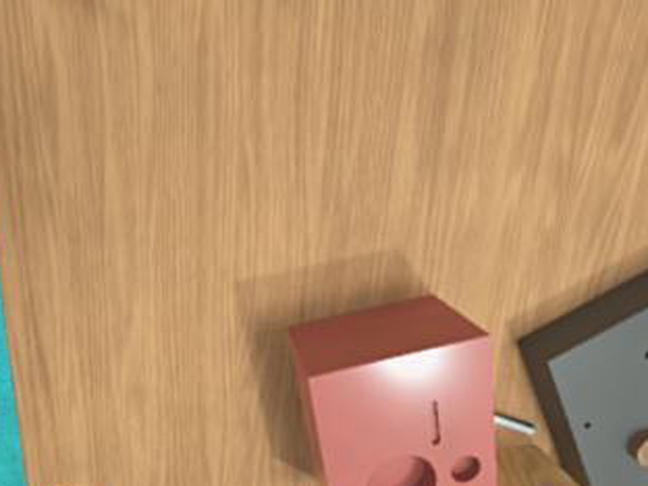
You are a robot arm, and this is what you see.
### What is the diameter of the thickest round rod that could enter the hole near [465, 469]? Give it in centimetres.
Approximately 1.8 cm.

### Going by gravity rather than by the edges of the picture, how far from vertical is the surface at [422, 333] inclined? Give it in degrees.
Approximately 0 deg.

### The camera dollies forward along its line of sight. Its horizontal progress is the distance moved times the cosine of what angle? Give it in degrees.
Approximately 72 deg.

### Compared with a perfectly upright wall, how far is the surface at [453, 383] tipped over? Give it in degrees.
Approximately 90 deg.

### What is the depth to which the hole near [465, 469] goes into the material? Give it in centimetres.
Approximately 0.8 cm.

